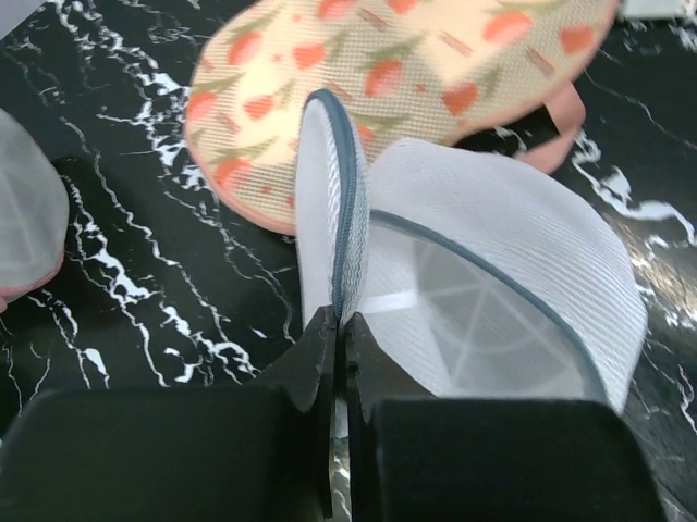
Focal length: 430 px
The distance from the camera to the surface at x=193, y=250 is 33 centimetres.
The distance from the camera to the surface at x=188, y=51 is 37 centimetres.
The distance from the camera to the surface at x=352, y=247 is 14 centimetres.
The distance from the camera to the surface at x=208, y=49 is 31 centimetres.
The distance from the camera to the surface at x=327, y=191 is 15 centimetres.
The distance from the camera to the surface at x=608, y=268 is 20 centimetres.
